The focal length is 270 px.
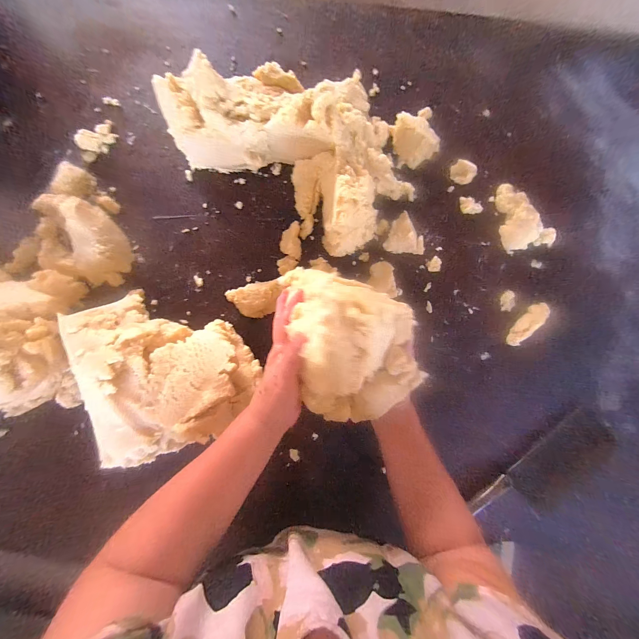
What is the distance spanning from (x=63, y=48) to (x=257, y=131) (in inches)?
18.42

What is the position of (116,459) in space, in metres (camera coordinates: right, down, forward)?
(-0.268, 0.185, 0.354)

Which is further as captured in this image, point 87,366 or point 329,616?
point 87,366

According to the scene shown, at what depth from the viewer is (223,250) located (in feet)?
1.634

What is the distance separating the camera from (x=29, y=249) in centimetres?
47.8

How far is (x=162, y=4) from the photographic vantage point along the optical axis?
51.0cm

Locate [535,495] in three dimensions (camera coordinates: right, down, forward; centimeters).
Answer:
(38.0, 30.9, 47.2)

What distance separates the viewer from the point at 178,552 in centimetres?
26.4

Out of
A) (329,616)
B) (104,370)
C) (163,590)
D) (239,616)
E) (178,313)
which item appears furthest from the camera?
(178,313)

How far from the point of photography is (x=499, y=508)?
51.3cm

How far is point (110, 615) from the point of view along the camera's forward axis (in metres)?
0.222

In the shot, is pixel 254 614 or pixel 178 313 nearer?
pixel 254 614

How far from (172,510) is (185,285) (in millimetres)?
353

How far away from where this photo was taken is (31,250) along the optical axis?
47.8cm

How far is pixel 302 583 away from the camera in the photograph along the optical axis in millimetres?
221

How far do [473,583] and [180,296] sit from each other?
0.553m

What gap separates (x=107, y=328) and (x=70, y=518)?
556 mm

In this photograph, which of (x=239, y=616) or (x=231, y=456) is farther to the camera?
(x=231, y=456)

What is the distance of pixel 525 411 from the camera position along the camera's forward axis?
18.49 inches

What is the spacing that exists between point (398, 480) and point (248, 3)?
86.2 cm

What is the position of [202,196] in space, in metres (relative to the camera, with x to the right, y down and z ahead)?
(-0.216, -0.227, 0.496)

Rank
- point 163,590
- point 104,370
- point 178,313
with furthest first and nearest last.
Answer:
point 178,313
point 104,370
point 163,590

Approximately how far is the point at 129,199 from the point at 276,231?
282mm
